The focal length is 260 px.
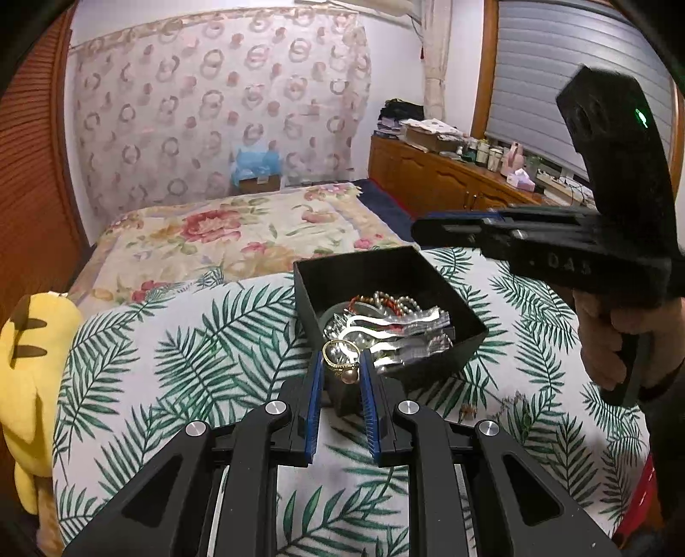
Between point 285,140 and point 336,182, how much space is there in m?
0.56

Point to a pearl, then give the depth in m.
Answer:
(349, 375), 0.129 m

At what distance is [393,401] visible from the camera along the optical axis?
0.09 metres

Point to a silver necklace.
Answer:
[397, 334]

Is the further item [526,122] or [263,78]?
[263,78]

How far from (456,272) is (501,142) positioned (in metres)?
1.78

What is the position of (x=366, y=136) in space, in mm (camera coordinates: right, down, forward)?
(211, -1341, 1984)

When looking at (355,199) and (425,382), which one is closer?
(425,382)

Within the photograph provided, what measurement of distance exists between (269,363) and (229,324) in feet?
0.21

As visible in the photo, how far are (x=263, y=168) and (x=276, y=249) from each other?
3.950 feet

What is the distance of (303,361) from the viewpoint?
0.22 m

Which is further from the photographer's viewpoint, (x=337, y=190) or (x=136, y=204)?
(x=136, y=204)

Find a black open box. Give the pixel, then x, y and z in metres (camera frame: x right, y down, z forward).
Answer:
(466, 321), at (0.108, 0.026, 0.209)

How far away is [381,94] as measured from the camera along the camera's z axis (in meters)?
1.75

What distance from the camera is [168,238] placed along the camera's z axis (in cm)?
88.2

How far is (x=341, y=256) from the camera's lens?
0.24 meters

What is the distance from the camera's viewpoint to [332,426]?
0.18 meters

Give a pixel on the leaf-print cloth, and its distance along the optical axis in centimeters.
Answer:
(180, 369), 19.5 centimeters

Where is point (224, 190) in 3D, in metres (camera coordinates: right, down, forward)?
(-0.899, -0.773, 1.775)

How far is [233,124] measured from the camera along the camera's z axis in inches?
59.08

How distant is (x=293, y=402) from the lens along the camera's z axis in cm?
8.5
